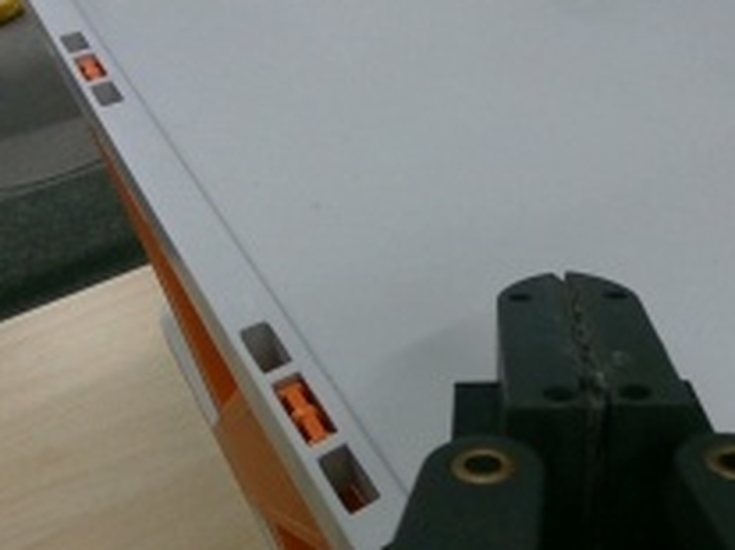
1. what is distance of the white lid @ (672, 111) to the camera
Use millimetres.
158
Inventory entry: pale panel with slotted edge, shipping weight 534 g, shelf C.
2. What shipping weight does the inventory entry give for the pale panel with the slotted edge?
534 g
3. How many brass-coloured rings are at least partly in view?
Two rings
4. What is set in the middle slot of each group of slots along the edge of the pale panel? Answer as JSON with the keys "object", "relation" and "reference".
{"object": "orange plastic piece", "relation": "in", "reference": "middle slot"}
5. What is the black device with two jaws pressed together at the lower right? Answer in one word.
Gripper
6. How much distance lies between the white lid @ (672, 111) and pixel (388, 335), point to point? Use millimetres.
86
